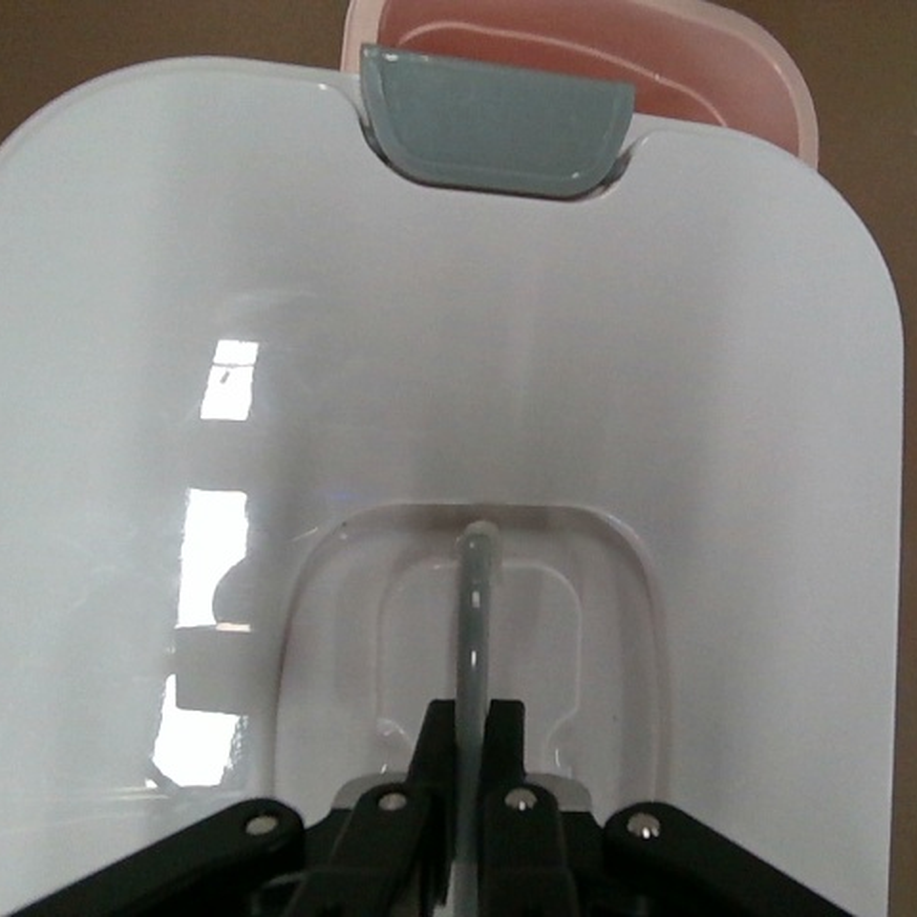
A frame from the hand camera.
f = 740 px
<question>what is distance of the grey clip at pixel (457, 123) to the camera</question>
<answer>~16.1 cm</answer>
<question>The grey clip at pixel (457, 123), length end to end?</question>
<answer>~5.6 cm</answer>
